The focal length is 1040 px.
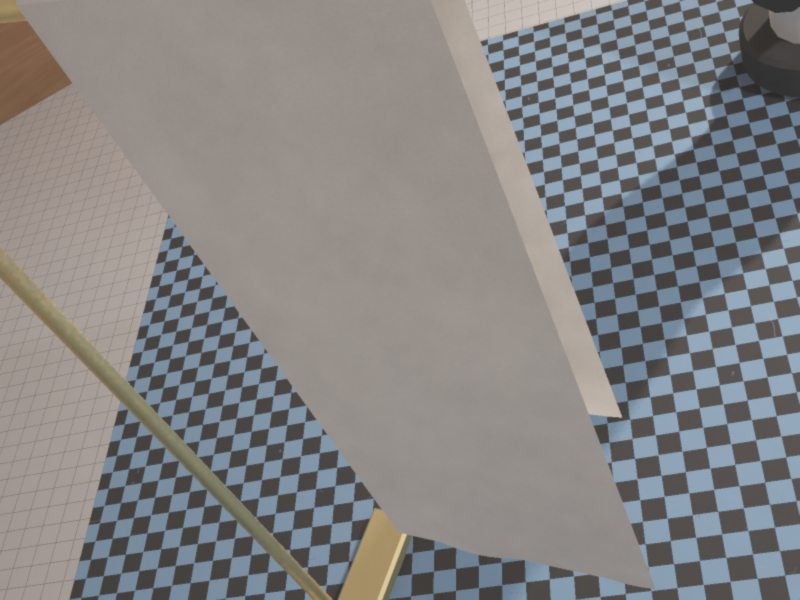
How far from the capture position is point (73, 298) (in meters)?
2.189

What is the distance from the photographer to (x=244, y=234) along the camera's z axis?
0.306 m

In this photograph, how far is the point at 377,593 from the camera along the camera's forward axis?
65.1 cm

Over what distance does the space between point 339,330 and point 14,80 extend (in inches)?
104.39

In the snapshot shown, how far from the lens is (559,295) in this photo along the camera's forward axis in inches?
11.85

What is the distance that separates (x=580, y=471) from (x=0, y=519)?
5.672 feet

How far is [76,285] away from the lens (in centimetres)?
221.3

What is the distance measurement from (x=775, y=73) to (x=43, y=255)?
1874mm

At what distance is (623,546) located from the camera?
37.8 cm

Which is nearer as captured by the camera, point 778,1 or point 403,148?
point 403,148

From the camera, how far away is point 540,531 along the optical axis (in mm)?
396

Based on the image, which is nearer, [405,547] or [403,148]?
[403,148]

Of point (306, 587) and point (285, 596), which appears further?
point (285, 596)

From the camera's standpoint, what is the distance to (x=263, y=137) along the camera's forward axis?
266 millimetres

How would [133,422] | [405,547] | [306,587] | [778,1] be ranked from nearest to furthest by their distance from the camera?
[306,587]
[405,547]
[778,1]
[133,422]

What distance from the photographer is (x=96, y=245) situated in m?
2.279

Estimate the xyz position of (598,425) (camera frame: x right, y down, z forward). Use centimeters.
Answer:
(13.0, 8.2, 68.5)

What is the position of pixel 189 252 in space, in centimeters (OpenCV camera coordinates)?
(-19.2, -4.3, 95.3)

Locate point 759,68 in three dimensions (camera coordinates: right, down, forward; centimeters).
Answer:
(27.8, -17.9, 80.9)

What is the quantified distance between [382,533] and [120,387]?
10.76 inches

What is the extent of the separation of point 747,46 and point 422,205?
0.634m

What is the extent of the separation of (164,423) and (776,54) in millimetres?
560

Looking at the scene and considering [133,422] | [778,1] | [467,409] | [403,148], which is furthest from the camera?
[133,422]
